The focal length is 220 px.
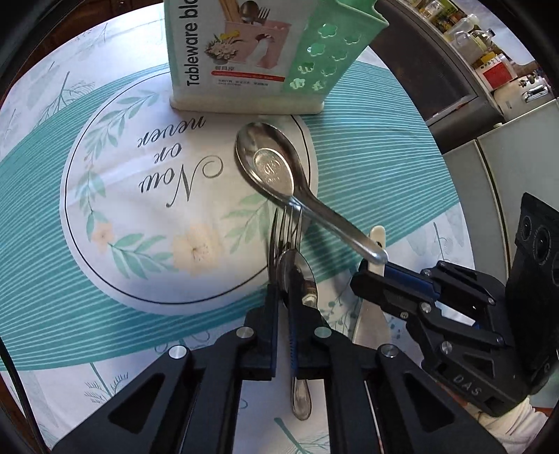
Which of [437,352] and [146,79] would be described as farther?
[146,79]

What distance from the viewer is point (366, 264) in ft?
0.417

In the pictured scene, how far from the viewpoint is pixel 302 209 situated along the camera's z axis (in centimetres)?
14.3

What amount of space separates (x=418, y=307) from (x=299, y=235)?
0.089 meters

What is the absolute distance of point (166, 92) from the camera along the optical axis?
0.435 feet

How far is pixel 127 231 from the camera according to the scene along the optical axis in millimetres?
115

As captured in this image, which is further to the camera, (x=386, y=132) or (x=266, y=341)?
(x=386, y=132)

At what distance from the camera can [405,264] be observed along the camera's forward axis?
0.567 feet

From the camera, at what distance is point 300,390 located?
12.9cm

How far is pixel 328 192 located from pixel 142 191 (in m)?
0.135

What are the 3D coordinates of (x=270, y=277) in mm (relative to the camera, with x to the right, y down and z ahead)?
(-5, 26, 137)

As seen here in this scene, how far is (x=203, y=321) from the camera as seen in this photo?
0.398ft

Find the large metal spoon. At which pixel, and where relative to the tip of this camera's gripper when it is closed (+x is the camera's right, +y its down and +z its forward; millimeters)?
[275, 167], offset (-1, -84, 17)

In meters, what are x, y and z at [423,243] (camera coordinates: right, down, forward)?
(0.149, 0.006, 0.184)

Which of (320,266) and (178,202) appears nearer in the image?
(178,202)

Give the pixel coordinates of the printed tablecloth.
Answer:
[87,217]

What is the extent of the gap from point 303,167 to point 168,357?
0.482 ft

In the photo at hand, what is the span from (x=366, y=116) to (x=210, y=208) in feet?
0.602

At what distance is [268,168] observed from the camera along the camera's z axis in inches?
5.74
